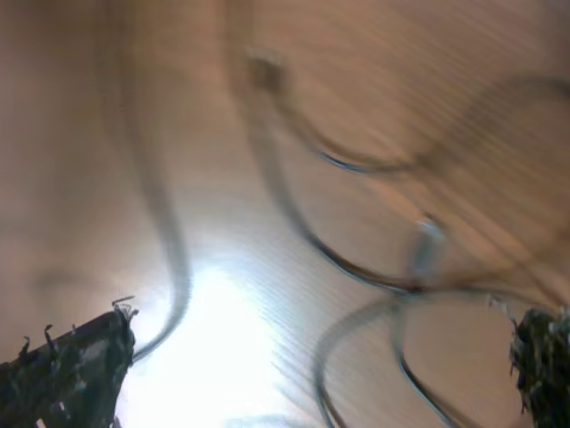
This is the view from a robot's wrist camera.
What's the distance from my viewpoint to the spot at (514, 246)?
about 28.3 cm
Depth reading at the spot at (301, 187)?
about 31.1 cm
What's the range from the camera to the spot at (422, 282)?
about 29.5 cm
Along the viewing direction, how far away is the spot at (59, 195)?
about 34.6 cm
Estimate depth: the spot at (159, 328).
about 33.2 cm
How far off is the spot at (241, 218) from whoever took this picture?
about 32.0 cm
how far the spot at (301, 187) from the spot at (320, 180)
about 1.6 cm
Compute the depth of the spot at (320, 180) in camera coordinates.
about 30.9 cm
